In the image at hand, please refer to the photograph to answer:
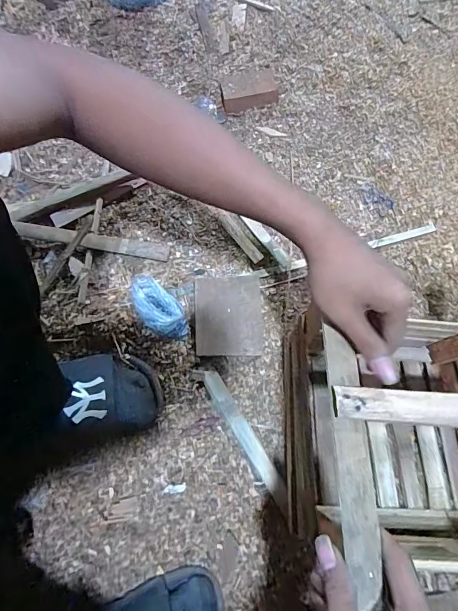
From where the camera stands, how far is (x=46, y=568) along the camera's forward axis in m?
0.555

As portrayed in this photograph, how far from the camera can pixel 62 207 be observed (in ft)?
2.094

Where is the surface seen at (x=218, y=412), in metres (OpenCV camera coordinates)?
(-0.015, 0.140, 0.586)

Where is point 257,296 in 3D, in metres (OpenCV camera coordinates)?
(0.044, -0.024, 0.596)

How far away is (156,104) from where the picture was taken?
0.890ft

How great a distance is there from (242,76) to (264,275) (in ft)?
1.435

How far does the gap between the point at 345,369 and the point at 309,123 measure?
0.554m

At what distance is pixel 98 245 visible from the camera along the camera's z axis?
0.624m

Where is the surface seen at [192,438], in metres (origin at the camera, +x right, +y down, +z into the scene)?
(-0.051, 0.173, 0.581)

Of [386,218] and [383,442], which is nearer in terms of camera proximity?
[383,442]

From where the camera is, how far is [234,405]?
590 mm

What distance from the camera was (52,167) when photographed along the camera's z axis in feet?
2.235

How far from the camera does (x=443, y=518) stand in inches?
21.83

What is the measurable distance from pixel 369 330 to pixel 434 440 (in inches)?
13.93

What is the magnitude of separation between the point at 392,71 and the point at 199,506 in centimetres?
88.5

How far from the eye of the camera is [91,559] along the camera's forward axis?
567 mm

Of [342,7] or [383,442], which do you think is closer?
[383,442]

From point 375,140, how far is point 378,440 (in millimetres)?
525

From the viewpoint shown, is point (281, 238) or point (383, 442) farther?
point (281, 238)

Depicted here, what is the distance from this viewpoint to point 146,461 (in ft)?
1.910

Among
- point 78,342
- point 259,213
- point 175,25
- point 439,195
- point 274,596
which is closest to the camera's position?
point 259,213

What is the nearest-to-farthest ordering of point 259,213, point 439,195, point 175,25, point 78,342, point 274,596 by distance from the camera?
point 259,213, point 274,596, point 78,342, point 439,195, point 175,25

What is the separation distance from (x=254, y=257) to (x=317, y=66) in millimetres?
486
